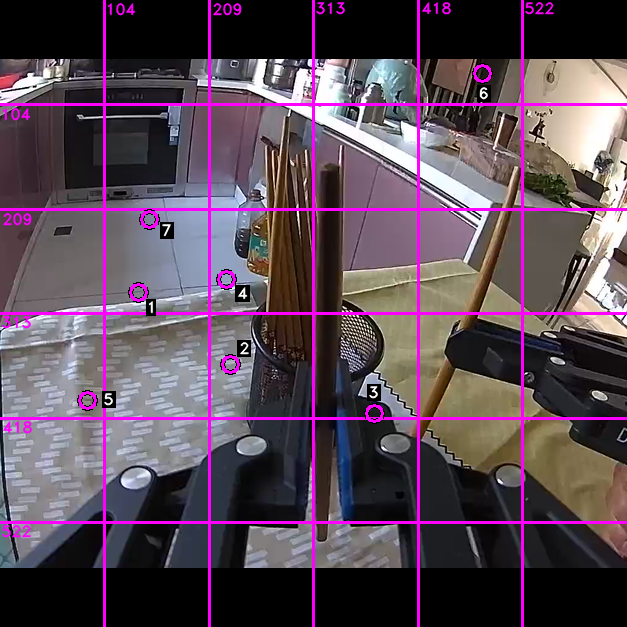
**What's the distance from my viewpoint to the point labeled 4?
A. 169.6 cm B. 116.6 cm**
A.

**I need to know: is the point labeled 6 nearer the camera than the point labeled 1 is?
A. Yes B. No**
B.

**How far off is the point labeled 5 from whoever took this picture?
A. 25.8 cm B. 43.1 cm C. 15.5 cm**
A.

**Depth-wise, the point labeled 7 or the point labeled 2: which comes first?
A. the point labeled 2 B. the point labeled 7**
A.

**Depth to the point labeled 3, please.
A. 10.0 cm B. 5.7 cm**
A.

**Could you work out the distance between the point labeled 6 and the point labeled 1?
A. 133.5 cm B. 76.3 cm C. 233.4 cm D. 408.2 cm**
D.

